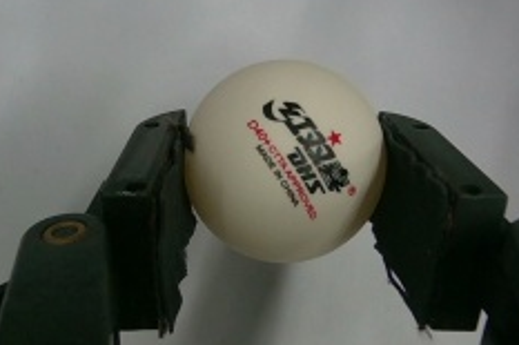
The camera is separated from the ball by 70 millimetres.
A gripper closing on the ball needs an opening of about 33 millimetres.
